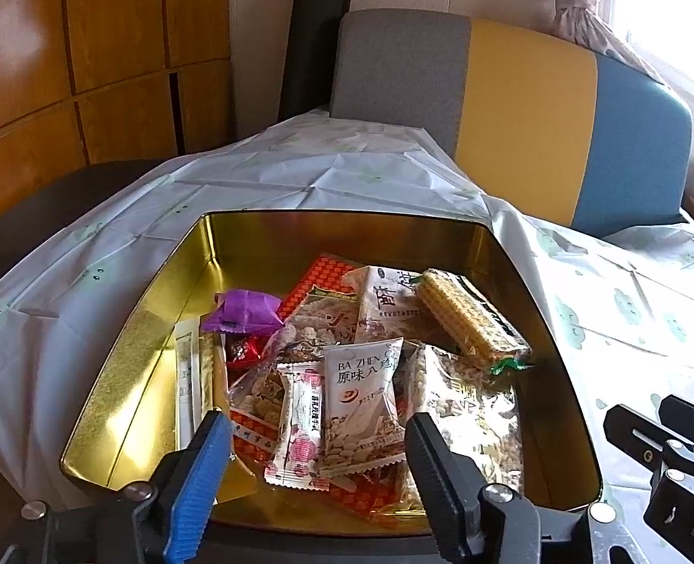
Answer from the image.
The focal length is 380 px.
distance the cracker pack seen at (466, 315) and the spot at pixel (478, 164)
Answer in mm.
Answer: 842 millimeters
Find the depth of the gold tin seen at (149, 333). Answer in mm.
Answer: 239 millimeters
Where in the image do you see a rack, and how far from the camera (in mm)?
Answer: This photo doesn't show any rack.
At which pixel can you see a white nut packet, and how far away, in mm?
Answer: (359, 400), 186 millimeters
Not the pixel distance, the real one: how far is the purple packet seen at (242, 312) from the spot at pixel (297, 426)? Answer in mm.
Answer: 98 millimeters
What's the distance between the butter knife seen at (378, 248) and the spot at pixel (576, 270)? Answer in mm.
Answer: The camera can't see the butter knife from here.
